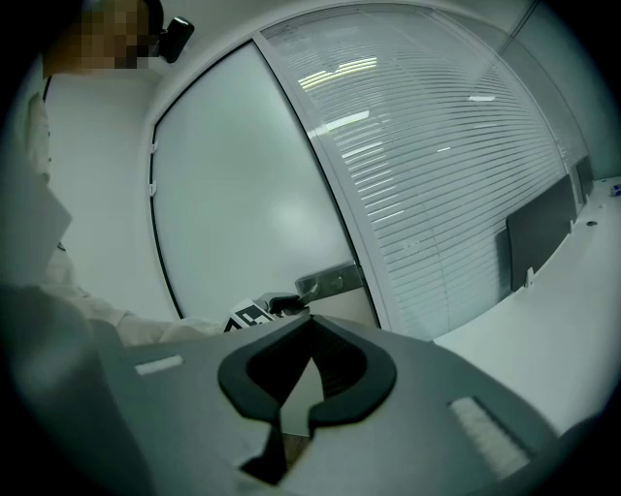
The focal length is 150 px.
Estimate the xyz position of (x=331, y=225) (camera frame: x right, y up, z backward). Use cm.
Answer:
(4.9, 5.0, -36.9)

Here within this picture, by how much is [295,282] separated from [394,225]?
0.984ft

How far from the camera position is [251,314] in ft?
0.660

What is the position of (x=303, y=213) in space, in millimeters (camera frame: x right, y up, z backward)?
(-24, 82, -381)

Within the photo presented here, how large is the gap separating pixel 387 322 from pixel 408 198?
0.318 m

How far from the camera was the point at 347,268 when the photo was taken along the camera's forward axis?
352 millimetres

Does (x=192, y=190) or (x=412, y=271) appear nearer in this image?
(x=412, y=271)

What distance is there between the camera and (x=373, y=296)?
1.094 feet

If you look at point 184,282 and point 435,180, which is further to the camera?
point 184,282

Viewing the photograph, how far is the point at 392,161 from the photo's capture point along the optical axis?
31.1 cm

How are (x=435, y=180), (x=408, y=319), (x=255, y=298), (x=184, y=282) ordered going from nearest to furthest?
(x=435, y=180), (x=408, y=319), (x=255, y=298), (x=184, y=282)

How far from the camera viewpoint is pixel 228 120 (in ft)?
1.321

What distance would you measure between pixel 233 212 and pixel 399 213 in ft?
1.552

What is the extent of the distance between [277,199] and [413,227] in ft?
1.188

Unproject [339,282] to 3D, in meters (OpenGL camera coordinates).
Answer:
(0.068, -0.095, -0.360)

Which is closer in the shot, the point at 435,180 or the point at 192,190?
the point at 435,180

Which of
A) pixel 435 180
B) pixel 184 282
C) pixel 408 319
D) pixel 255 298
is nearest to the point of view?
pixel 435 180

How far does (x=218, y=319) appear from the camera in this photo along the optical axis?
49.1 centimetres

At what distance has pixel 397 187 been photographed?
31.6cm

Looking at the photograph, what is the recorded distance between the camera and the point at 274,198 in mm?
393

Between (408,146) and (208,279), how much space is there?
77.1 centimetres

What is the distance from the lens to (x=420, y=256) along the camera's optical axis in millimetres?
319

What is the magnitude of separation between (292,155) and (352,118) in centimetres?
19.6
